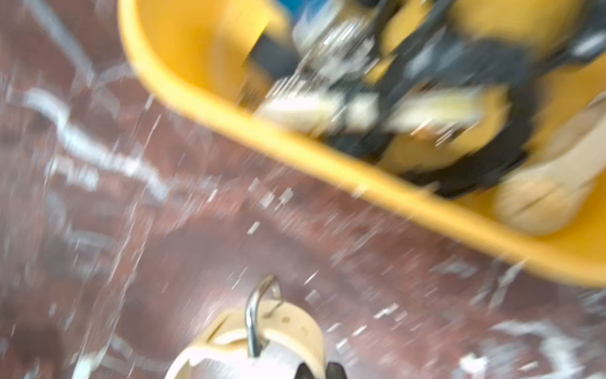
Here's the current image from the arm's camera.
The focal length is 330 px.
| estimated 3D distance, the spot at pixel (382, 3) to the spot at pixel (395, 223) | 4.2 in |
| estimated 3D distance, the spot at pixel (504, 295) to the spot at pixel (380, 267) | 2.7 in |
| estimated 3D distance, the spot at pixel (273, 222) to the spot at pixel (486, 67) | 5.0 in |
| the spot at pixel (382, 3) z-depth | 6.3 in |
